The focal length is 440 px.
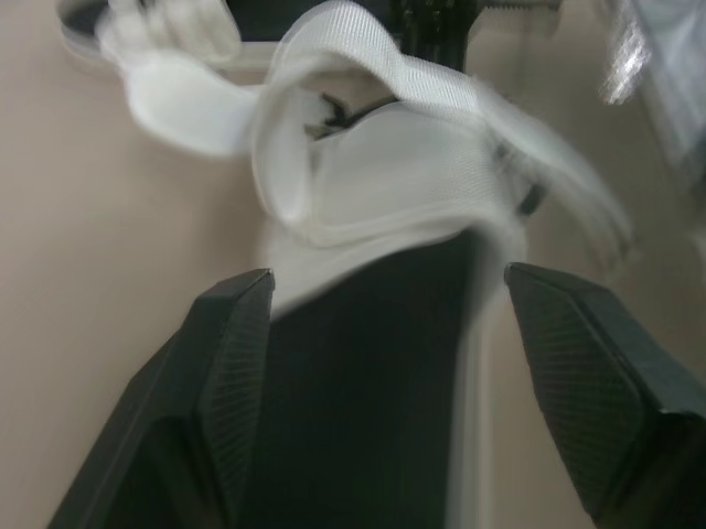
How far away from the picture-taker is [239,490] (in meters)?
0.069

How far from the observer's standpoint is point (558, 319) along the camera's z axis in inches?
3.02

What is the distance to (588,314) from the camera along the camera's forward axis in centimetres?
7.0

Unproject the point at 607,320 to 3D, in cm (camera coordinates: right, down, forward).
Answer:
(4.0, 0.9, 6.8)

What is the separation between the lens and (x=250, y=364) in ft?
0.259

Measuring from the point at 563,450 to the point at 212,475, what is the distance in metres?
0.059

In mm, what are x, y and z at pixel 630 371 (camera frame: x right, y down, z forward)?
(38, 15, 60)

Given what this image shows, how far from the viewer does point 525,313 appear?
0.093 m

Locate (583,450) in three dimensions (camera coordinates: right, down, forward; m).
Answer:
(0.036, 0.030, 0.070)

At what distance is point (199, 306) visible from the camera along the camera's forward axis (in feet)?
0.242

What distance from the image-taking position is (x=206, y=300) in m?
0.075

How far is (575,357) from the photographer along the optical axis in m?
0.071

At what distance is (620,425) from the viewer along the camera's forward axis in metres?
0.061
